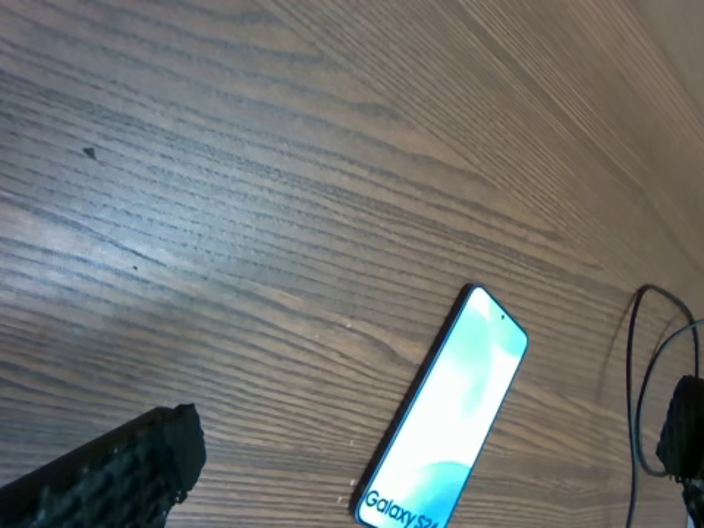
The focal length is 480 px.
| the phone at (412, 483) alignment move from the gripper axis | left 0.1 cm / down 16.7 cm |
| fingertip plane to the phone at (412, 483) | 12.5 cm |
